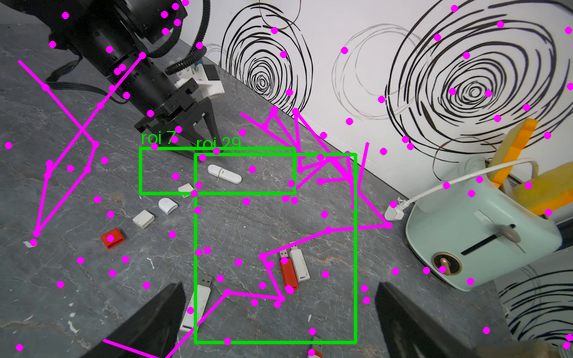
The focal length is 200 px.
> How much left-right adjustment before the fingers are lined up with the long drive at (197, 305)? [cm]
9.4 centimetres to the left
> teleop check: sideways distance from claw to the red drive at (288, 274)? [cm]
0.9 centimetres to the right
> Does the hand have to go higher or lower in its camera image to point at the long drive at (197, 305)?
down
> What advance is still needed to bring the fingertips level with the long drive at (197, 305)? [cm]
about 7.6 centimetres
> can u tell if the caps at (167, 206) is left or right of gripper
left
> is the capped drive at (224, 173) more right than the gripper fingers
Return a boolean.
false
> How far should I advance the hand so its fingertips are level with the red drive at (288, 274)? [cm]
about 13.0 centimetres
